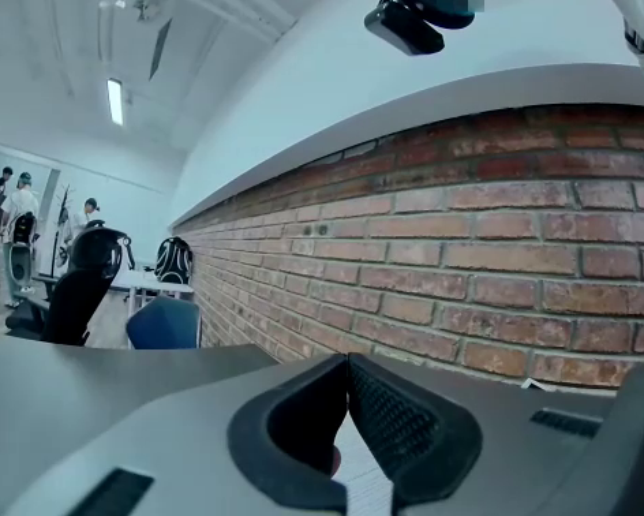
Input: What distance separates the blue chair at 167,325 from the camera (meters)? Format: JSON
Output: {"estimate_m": 0.894}
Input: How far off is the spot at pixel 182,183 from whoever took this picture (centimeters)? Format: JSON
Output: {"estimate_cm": 288.8}
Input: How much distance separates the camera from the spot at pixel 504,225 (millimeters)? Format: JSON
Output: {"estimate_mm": 284}
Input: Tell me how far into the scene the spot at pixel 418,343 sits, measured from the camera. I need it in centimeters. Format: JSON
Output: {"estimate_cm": 36.0}
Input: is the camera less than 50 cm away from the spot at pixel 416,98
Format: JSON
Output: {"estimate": true}
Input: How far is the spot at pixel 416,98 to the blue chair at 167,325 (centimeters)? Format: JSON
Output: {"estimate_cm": 129.4}
